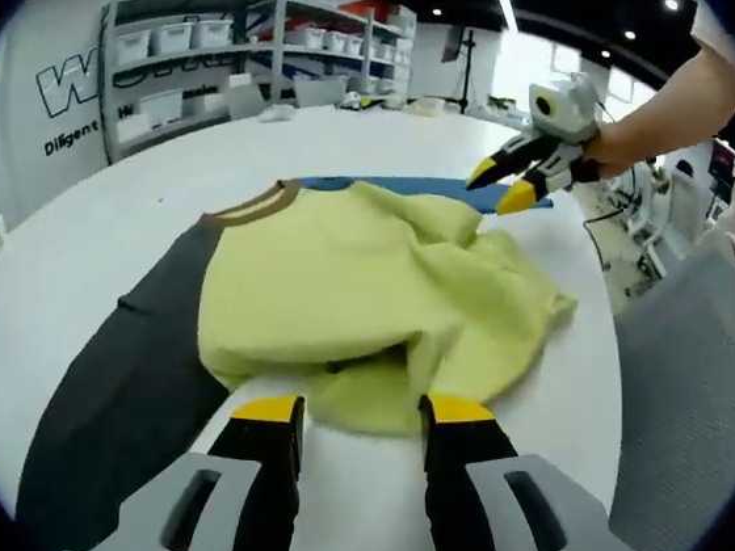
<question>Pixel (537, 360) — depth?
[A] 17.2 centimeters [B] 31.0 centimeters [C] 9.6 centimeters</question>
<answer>A</answer>
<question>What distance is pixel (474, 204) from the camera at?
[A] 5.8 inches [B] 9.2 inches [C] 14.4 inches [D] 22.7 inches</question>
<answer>C</answer>
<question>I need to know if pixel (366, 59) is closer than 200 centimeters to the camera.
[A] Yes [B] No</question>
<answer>B</answer>
